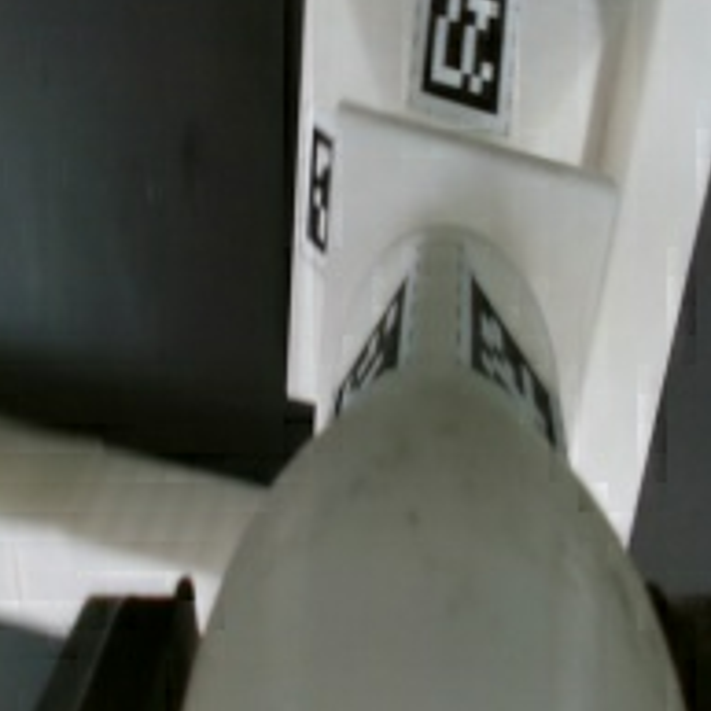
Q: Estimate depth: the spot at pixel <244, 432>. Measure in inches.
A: approx. 8.1 inches
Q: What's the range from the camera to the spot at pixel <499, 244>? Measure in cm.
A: approx. 11.4 centimeters
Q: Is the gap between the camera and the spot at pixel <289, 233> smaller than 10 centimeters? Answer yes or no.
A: no
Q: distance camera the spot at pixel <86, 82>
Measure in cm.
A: approx. 18.0 centimeters
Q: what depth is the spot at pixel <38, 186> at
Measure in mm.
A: approx. 189 millimeters
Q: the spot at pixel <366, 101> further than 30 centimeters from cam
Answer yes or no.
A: no
